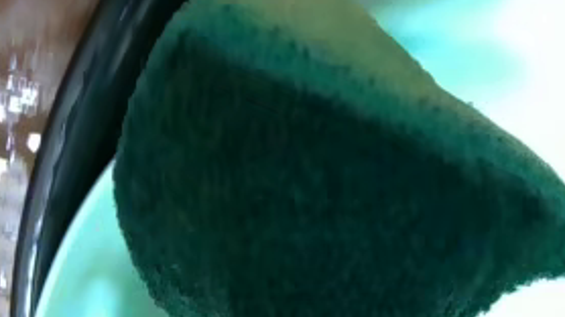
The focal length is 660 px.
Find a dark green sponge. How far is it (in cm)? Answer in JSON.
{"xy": [342, 214], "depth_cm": 7.9}
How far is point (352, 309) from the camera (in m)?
0.08
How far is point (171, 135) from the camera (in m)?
0.08
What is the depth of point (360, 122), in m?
0.08
